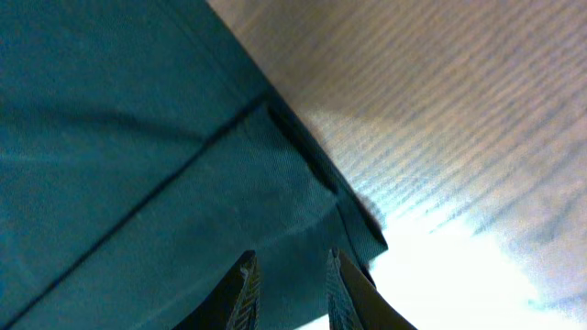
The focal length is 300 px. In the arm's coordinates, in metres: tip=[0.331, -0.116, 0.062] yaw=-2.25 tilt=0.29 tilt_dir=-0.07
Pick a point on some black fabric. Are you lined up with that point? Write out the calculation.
Black fabric: pixel (168, 172)
Where the gripper would land: (313, 201)
Gap right in the image ≈ -0.088 m
Gap up in the image ≈ 0.011 m
Image right, in the arm's axes = (cos(yaw), sin(yaw)) = (cos(-2.25), sin(-2.25)) = (-0.628, -0.778)
Image up, in the arm's axes = (-sin(yaw), cos(yaw)) = (0.778, -0.628)
Move = gap right * image right + gap up * image up = -0.088 * (-0.628, -0.778) + 0.011 * (0.778, -0.628) = (0.064, 0.062) m
Target = tip + move = (0.331, -0.116) + (0.064, 0.062) = (0.395, -0.054) m
Length of the move = sqrt(0.064^2 + 0.062^2) = 0.089 m
Lined up (within 0.02 m)? 0.089 >= 0.02, so no
